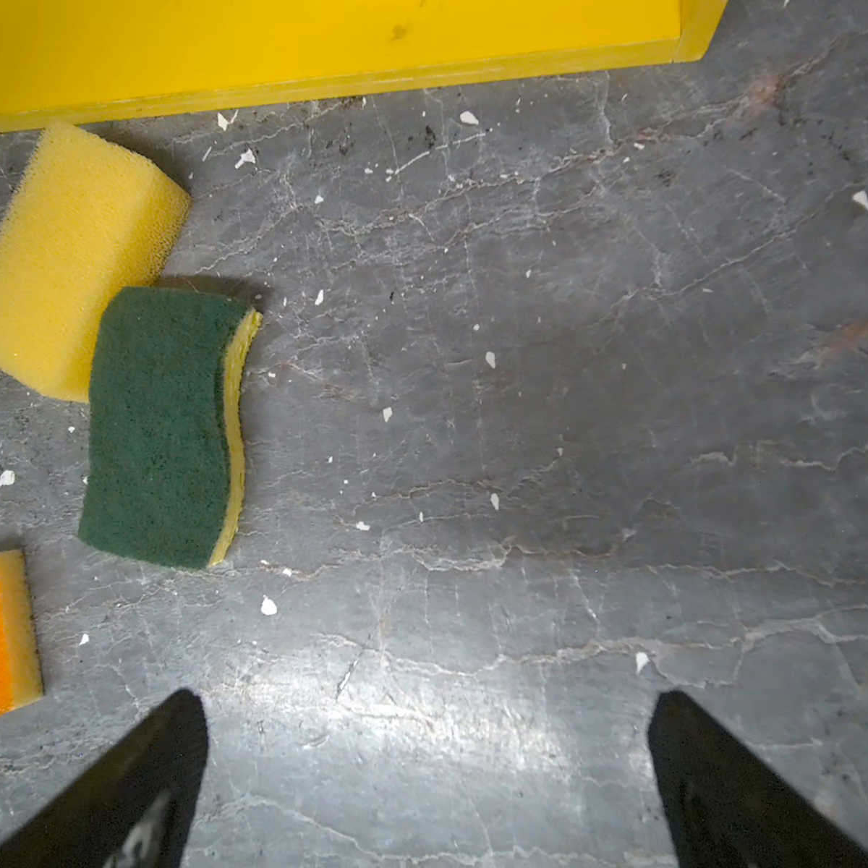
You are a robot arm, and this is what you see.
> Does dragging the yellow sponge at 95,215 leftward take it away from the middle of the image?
yes
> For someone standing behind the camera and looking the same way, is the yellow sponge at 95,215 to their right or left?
left
